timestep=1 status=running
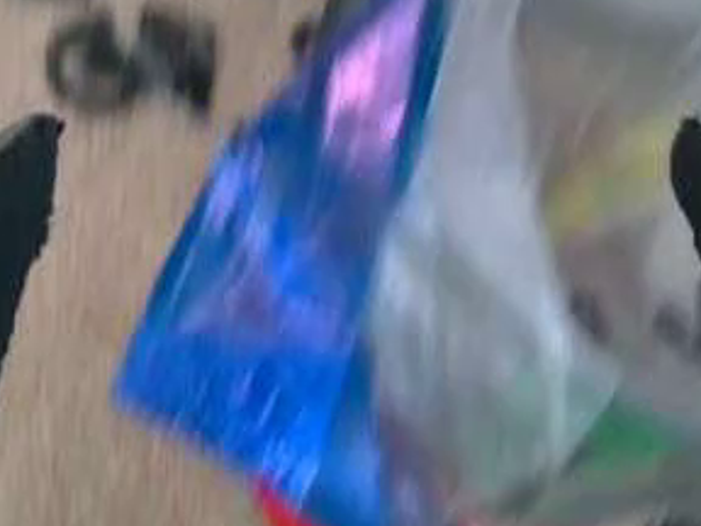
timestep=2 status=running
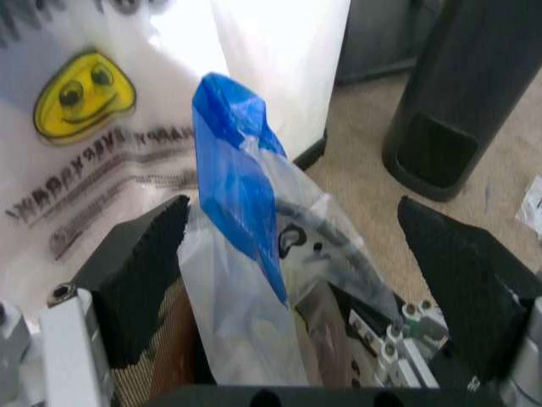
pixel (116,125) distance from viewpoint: 0.324 m
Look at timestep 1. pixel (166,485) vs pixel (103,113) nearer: Pixel (166,485)
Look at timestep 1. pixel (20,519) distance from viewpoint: 0.416 m
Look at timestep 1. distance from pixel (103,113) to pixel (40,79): 0.046 m
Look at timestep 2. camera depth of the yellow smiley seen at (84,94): 0.280 m
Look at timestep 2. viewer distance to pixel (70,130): 0.284 m
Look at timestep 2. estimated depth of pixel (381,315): 0.188 m
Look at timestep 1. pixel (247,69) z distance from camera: 0.585 m
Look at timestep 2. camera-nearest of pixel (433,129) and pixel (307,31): Pixel (307,31)
